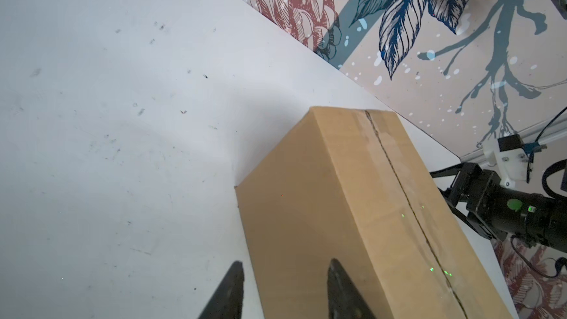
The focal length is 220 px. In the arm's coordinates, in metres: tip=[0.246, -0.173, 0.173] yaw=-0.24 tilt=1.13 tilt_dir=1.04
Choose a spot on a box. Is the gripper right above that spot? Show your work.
Box: pixel (341, 196)
Where the gripper would land: (194, 286)
Gap right in the picture ≈ 0.050 m
Gap up in the picture ≈ 0.043 m
Picture right, in the arm's axes = (cos(yaw), sin(yaw)) = (cos(-0.24), sin(-0.24)) = (0.971, -0.238)
Picture up, in the arm's axes = (-sin(yaw), cos(yaw)) = (0.238, 0.971)
Move = gap right × picture right + gap up × picture up = 0.050 × (0.971, -0.238) + 0.043 × (0.238, 0.971) = (0.059, 0.030) m
New position = tip + move = (0.246, -0.173) + (0.059, 0.030) = (0.305, -0.143) m
Distance to move = √(0.059² + 0.030²) = 0.066 m
Lined up (within 0.02 m)? 0.066 ≥ 0.02, so no
